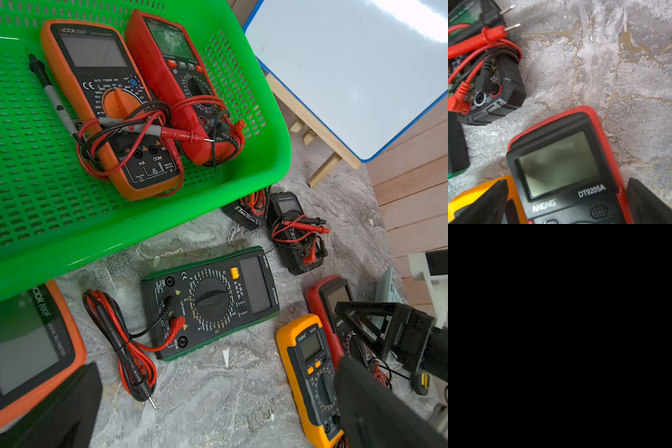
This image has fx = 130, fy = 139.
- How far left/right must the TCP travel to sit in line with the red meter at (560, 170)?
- 7 millimetres to the left
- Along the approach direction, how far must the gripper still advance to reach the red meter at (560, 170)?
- 11 millimetres
